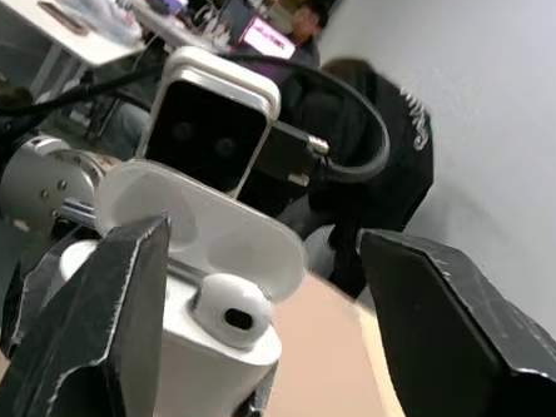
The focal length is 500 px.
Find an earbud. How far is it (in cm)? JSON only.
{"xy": [239, 301], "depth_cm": 14.2}
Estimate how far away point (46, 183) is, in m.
0.275
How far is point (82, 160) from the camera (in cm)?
27.7
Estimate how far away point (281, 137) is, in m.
0.190
